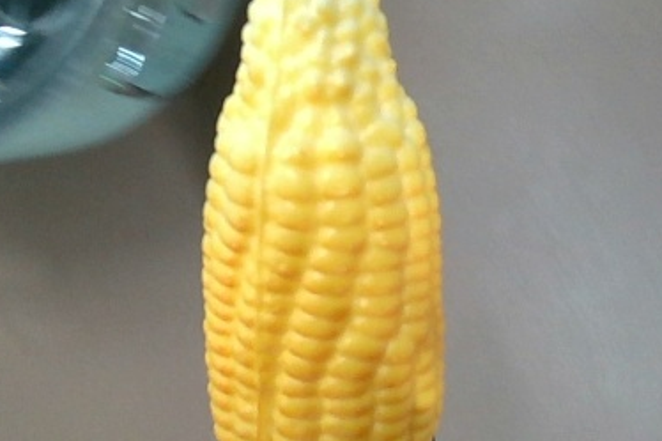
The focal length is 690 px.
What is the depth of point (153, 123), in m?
0.382
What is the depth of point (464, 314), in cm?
39.3
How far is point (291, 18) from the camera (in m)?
0.105
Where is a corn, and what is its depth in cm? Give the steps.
Location: (324, 316)
Opposite edges: (203, 275), (440, 268)
Apparent size = √((440 - 203)² + (275 - 268)²) = 237 px
Real size ≈ 4.1 cm
Depth = focal length × real size / apparent size = 690 × 4.1 / 237 = 11.9 cm
